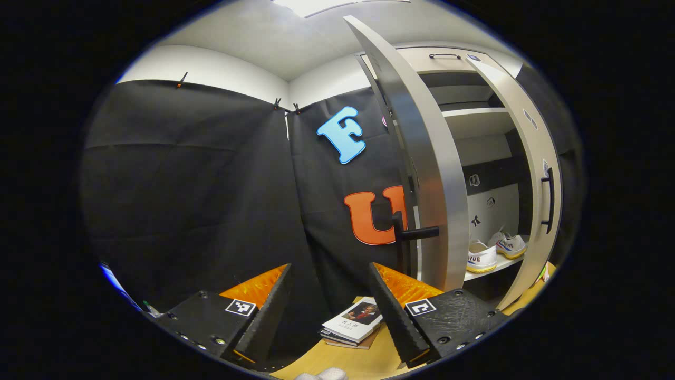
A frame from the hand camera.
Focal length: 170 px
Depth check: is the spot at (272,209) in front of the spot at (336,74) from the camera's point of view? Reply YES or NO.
YES
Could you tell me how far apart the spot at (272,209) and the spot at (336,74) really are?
They're about 1.42 meters apart.
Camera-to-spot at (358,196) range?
0.81 meters, roughly.
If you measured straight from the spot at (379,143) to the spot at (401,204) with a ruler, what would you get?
About 0.35 meters.
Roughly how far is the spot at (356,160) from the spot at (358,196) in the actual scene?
My estimate is 0.20 meters.
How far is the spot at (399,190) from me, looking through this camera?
0.75 meters or so.
